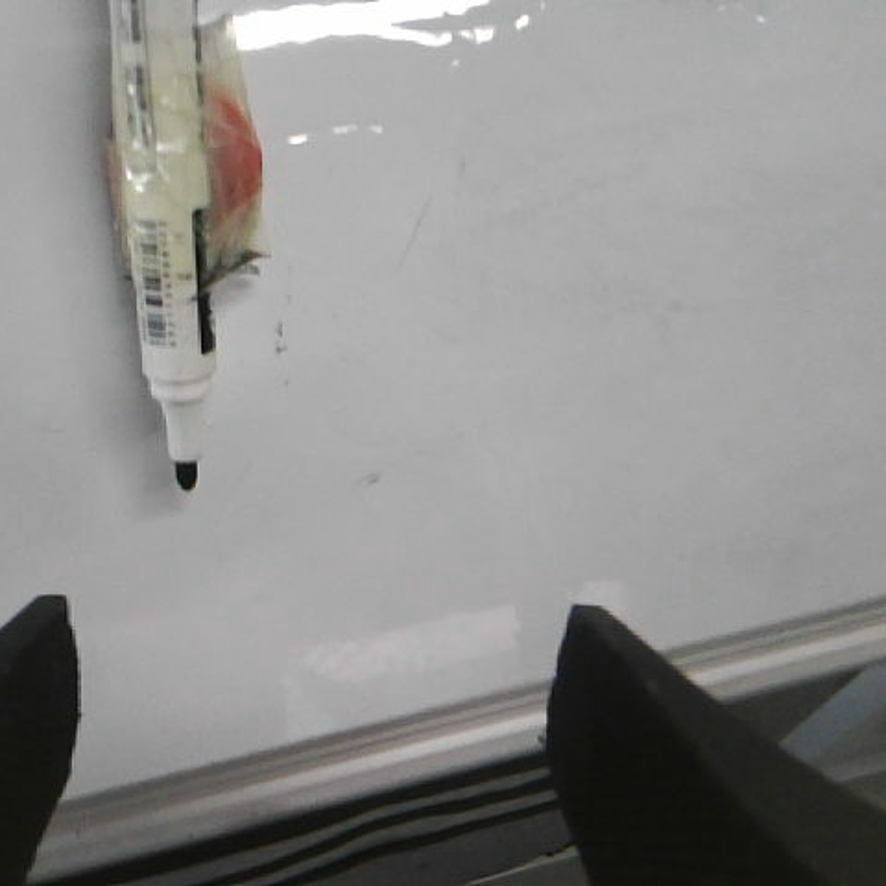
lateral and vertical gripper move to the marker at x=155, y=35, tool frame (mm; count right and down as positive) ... (-26, -76)
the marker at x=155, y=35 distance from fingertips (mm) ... 106
